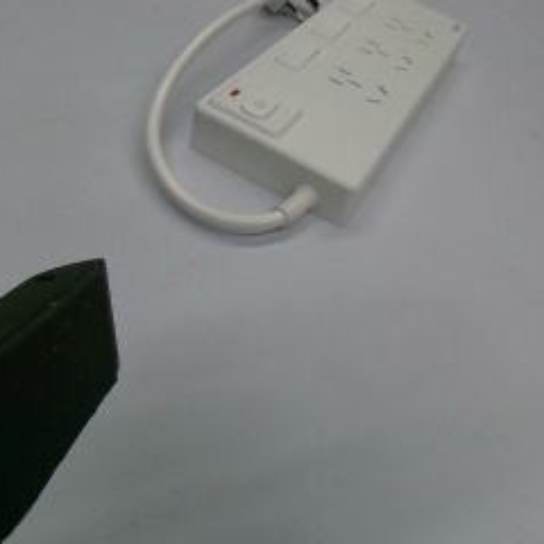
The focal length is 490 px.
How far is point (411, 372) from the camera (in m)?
0.20
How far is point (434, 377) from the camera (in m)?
0.20
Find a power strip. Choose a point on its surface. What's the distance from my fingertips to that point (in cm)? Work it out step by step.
Where the fingertips would meet: at (363, 281), depth ≈ 11.2 cm
Power strip: at (332, 96), depth ≈ 25.6 cm
Forward = object depth - fingertip depth = 25.6 - 11.2 = 14.4 cm
Right of the fingertips ≈ -0.4 cm
Down from the fingertips ≈ -9.4 cm
Total distance = √(forward² + right² + down²) = √(14.4² + (-0.4)² + (-9.4)²) = 17.2 cm
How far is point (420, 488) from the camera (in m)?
0.17
